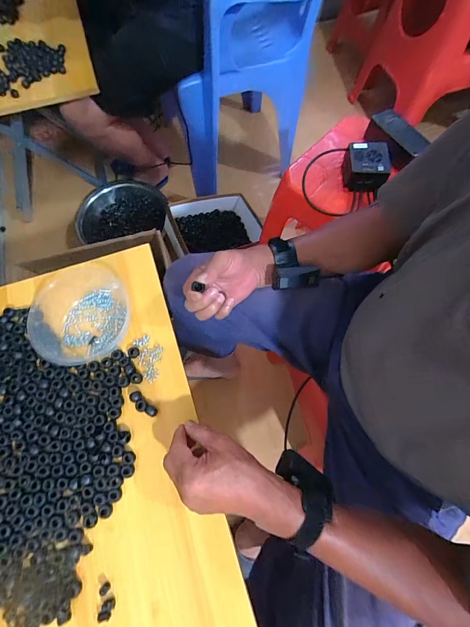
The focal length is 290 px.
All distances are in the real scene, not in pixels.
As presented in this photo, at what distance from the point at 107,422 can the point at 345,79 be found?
177.0cm

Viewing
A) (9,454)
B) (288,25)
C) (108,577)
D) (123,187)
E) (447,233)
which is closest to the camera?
(447,233)

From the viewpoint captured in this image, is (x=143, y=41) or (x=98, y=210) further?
(x=98, y=210)

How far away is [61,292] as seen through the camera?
0.47m

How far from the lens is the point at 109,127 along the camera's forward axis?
2.530 feet

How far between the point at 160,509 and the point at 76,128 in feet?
2.93

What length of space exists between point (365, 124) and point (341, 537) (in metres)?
0.72

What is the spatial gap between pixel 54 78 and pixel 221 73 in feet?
1.26

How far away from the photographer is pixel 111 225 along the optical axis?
1.06 metres

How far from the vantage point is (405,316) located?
30.3 cm

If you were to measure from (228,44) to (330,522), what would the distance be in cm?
91.8

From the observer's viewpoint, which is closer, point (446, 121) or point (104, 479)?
point (104, 479)

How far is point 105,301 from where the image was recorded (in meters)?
0.47

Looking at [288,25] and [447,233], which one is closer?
[447,233]

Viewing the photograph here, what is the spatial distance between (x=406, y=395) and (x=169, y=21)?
84.1cm

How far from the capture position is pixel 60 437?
1.313ft

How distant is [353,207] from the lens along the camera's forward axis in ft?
1.85

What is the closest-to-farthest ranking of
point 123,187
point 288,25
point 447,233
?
point 447,233, point 288,25, point 123,187

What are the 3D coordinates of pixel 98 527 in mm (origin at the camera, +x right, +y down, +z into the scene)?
(-172, 269, 370)

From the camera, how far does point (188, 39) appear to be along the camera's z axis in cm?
68.4

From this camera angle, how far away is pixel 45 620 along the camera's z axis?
334 millimetres

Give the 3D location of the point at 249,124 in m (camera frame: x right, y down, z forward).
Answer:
(0.060, -0.773, 1.205)

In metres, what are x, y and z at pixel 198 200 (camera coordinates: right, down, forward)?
(-0.117, -0.366, 0.956)
